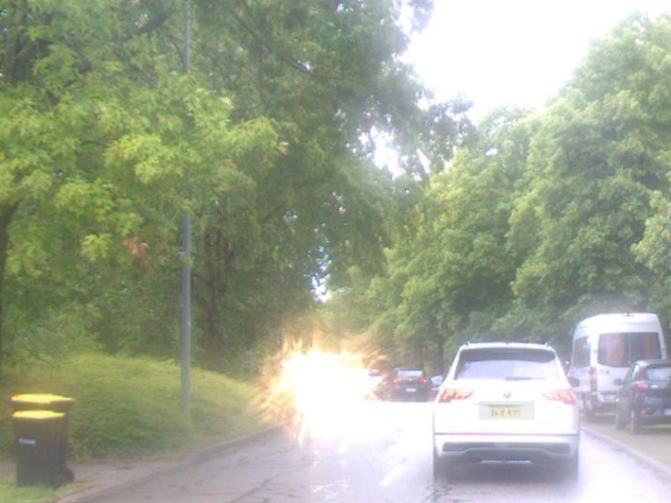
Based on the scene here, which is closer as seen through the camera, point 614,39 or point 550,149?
point 614,39

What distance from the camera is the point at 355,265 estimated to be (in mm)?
45340

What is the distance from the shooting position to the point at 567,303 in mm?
61558

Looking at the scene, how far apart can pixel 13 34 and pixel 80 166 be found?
4.54 metres

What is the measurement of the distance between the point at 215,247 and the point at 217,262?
153cm

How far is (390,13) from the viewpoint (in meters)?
21.8

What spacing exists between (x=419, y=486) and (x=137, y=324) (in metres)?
32.2

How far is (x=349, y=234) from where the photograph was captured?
137ft

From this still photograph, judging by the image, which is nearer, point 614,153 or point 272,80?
point 272,80

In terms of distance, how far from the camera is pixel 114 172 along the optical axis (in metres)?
22.4

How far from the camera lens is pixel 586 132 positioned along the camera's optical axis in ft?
196

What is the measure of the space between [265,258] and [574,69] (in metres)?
23.7

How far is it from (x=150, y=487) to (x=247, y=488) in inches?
87.6

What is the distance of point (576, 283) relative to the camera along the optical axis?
61.8 meters

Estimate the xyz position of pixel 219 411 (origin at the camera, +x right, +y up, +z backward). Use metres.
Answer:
(-2.21, -2.93, -29.74)

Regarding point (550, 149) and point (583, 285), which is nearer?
point (583, 285)

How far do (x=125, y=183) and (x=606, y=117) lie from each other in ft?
133

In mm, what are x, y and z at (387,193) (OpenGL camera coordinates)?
(1418, 1522, -42129)

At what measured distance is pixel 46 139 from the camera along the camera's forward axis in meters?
21.0

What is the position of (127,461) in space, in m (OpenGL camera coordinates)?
(-3.15, -3.07, -23.91)

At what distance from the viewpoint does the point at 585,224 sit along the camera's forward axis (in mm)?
60177

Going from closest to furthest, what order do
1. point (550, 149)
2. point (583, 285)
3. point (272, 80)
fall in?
point (272, 80), point (583, 285), point (550, 149)

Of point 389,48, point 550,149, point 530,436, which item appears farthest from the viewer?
point 550,149
